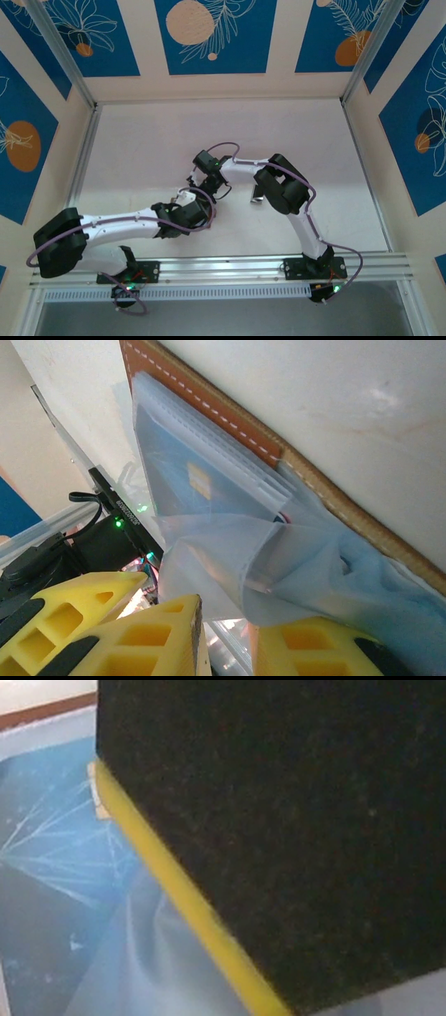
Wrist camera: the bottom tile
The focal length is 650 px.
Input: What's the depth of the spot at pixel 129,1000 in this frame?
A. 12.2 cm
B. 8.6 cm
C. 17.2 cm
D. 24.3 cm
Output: A.
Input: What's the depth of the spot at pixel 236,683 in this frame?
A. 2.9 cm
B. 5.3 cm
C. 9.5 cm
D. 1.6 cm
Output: B.
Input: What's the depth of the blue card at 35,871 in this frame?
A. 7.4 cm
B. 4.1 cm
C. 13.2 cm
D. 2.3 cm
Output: C.
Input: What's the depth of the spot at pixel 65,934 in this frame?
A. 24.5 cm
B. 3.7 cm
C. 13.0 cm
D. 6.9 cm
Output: C.
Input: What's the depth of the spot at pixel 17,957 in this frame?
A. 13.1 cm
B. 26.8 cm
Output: A.
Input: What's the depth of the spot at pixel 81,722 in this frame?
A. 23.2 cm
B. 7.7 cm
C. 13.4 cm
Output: C.
